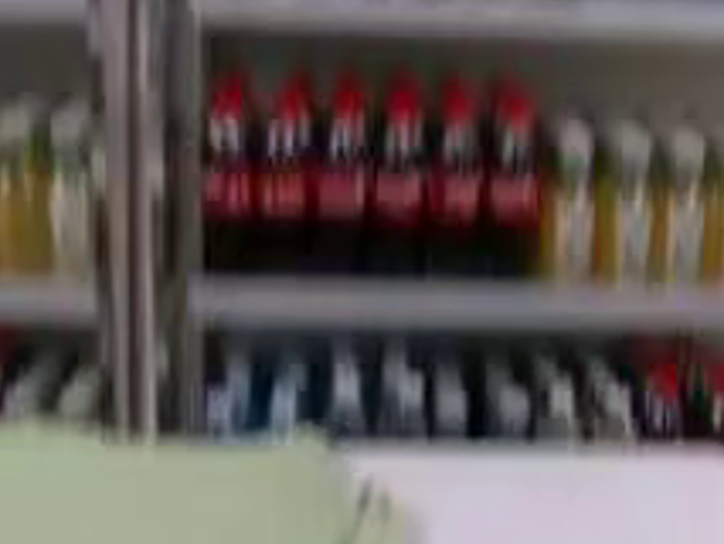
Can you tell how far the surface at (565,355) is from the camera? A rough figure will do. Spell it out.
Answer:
One hundred thirty-six centimetres
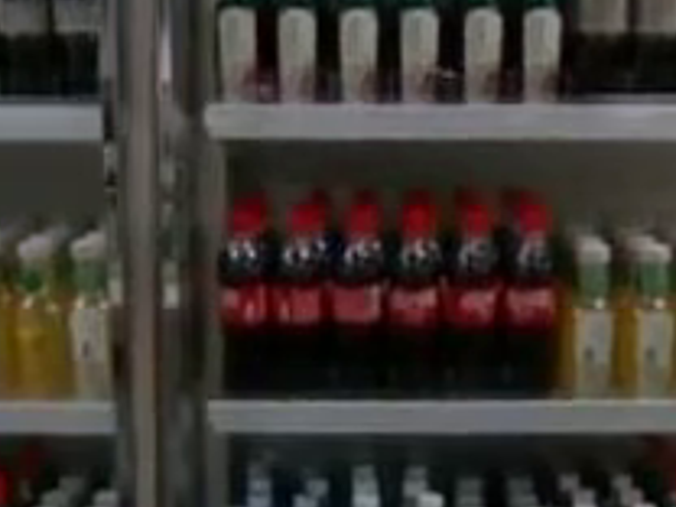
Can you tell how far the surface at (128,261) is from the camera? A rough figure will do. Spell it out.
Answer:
One hundred twenty-two centimetres
